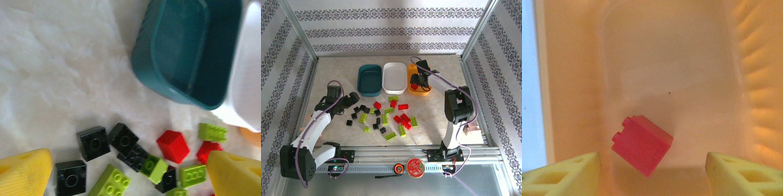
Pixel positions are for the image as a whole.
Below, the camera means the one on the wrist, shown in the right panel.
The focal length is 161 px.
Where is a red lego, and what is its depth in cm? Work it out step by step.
Pixel: (641, 145)
Edge pixels: (622, 130), (662, 158)
Span in pixels = sqrt((662 - 622)^2 + (158 - 130)^2) = 49 px
True span: about 3.8 cm
Depth = focal length * true span / span in pixels = 161 * 3.8 / 49 = 12.5 cm
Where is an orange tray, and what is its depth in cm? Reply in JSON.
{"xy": [677, 61], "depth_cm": 15.5}
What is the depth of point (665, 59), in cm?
15.6
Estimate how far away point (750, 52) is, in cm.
13.3
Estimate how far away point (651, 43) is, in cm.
15.9
